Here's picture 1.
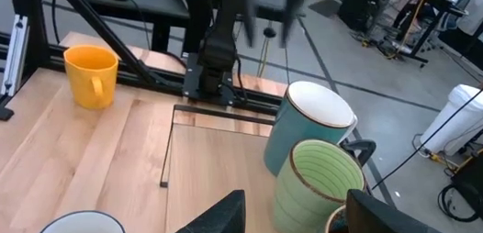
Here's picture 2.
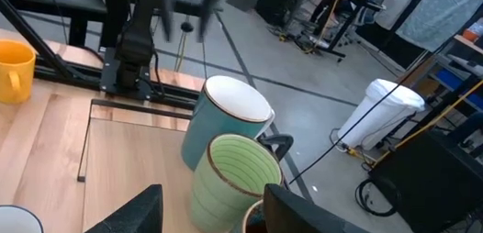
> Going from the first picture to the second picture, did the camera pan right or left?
Right
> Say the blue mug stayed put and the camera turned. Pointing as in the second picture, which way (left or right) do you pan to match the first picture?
Left
